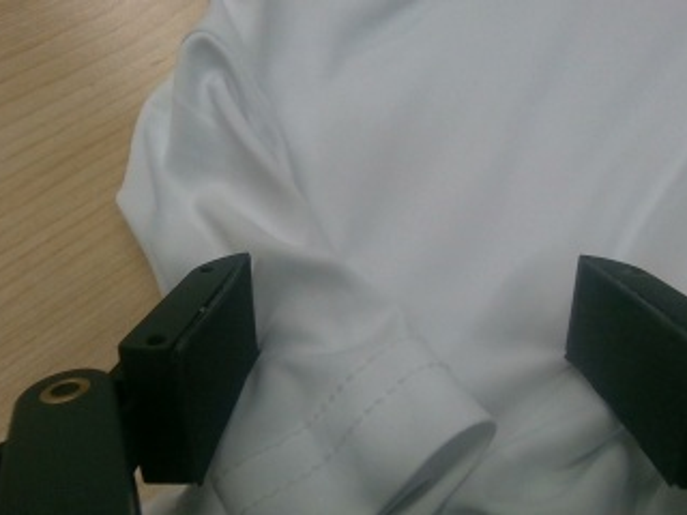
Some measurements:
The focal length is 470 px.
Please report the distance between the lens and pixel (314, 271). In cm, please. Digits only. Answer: 9.9
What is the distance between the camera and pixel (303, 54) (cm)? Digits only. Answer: 14.5
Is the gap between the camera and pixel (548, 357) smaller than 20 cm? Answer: Yes
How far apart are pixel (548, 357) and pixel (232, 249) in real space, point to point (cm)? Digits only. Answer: 7.1
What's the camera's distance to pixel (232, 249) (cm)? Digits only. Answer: 10.3
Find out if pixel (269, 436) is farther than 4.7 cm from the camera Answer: Yes
